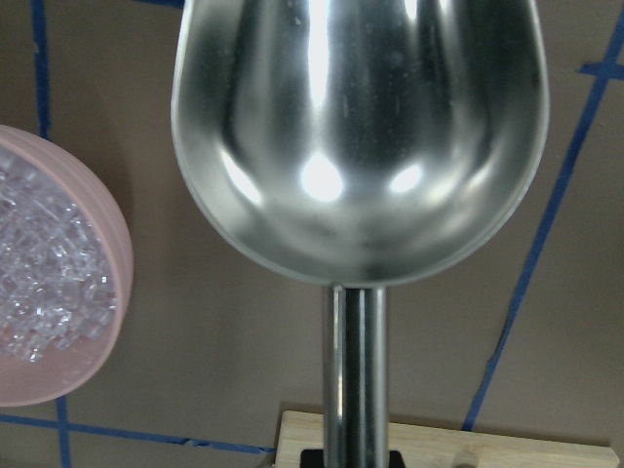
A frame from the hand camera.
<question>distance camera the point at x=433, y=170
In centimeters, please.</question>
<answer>13.7 cm.</answer>
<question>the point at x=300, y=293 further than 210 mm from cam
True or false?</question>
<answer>True.</answer>
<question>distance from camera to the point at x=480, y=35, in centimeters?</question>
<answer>13.8 cm.</answer>
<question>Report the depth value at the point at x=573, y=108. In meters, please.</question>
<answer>0.327 m.</answer>
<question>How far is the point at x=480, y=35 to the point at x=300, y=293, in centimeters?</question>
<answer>28.1 cm.</answer>
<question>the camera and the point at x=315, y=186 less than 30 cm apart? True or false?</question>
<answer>True.</answer>
